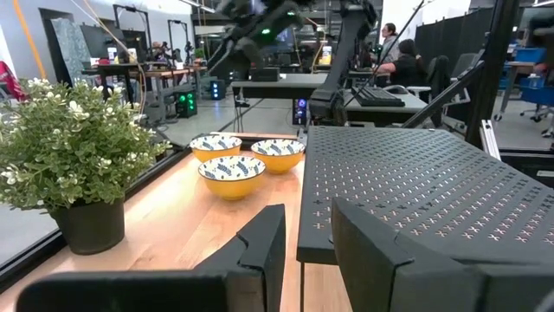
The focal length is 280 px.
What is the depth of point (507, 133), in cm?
310.5
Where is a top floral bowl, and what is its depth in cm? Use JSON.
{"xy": [212, 146], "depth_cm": 58.5}
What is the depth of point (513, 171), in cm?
29.2
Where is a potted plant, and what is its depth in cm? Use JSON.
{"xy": [78, 150], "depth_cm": 29.2}
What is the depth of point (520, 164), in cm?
65.1
